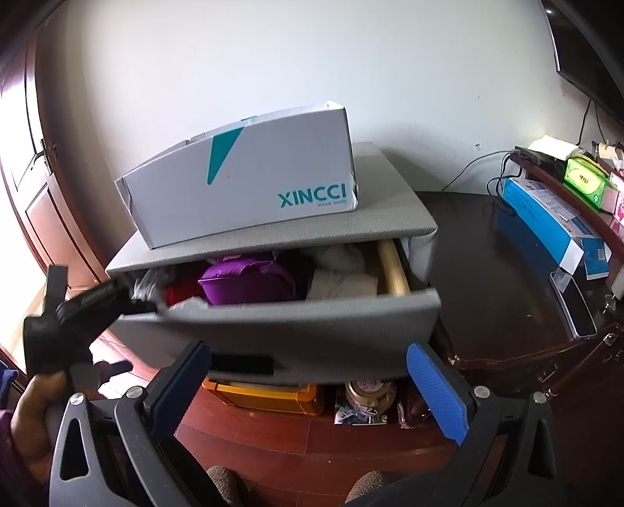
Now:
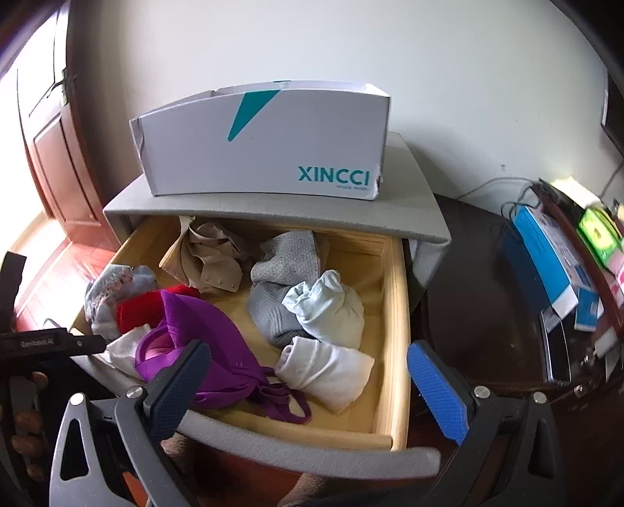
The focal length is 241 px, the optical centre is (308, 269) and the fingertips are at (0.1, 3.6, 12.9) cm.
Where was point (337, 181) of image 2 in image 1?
[317, 200]
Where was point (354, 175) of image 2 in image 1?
[331, 190]
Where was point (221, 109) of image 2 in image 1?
[196, 156]
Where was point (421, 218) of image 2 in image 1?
[405, 215]
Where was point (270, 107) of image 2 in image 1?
[239, 145]
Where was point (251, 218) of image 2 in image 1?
[244, 251]
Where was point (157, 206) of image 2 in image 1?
[155, 257]
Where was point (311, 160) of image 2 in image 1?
[288, 186]
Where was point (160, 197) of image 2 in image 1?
[156, 249]
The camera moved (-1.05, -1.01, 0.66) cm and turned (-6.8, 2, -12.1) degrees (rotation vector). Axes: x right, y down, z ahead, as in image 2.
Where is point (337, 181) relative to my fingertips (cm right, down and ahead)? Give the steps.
Match in image 1: (317, 200)
Lens distortion: too large to triangulate
Depth ≈ 22.7 cm
Right of the camera ≈ 2.9 cm
Down from the camera ≈ -8.7 cm
Offset = (right, down, depth) − fingertips = (2.9, -8.7, 22.7) − (0.1, 3.6, 12.9) = (2.8, -12.3, 9.8) cm
Between the fingers? no
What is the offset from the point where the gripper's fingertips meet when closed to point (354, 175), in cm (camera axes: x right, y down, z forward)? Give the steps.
Match in image 1: (331, 190)
Lens distortion: too large to triangulate
Depth ≈ 21.8 cm
Right of the camera ≈ 4.5 cm
Down from the camera ≈ -9.1 cm
Offset = (right, down, depth) − fingertips = (4.5, -9.1, 21.8) − (0.1, 3.6, 12.9) = (4.4, -12.7, 8.9) cm
Between the fingers? no
